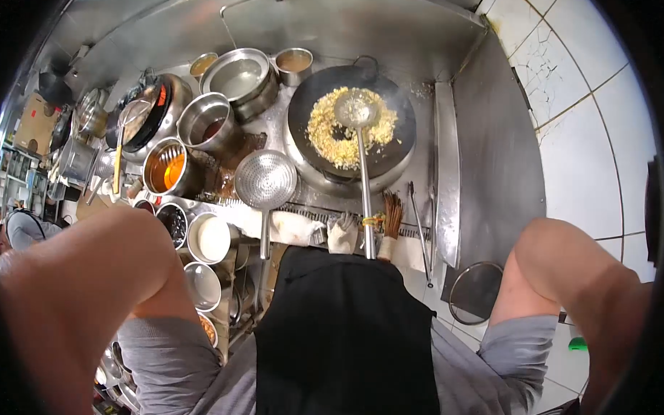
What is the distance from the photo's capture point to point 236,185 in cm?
76.8

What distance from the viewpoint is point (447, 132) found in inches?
32.79

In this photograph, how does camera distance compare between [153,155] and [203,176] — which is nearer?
[153,155]

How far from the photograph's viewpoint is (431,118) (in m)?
0.88

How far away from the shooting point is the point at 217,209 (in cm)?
76.9

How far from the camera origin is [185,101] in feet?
2.59

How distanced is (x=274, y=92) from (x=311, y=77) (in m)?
0.27

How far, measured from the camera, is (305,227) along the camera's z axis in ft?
2.47

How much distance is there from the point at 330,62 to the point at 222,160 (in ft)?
2.27

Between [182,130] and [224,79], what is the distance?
41.7 cm

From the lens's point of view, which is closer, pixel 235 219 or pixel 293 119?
pixel 293 119

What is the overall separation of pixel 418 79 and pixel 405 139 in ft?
1.65

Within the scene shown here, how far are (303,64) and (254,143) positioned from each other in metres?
0.42

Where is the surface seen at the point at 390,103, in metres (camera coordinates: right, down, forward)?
(0.216, -0.380, 0.729)

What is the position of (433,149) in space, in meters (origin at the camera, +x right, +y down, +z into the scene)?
(0.441, -0.249, 0.863)

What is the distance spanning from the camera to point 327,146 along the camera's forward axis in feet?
2.42

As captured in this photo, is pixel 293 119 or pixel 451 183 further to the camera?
pixel 451 183

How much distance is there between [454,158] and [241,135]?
894 millimetres

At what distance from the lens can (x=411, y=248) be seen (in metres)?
0.75

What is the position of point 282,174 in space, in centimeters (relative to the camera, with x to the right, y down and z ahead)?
(-18.7, -12.5, 81.7)

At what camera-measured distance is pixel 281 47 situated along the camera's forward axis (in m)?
0.88
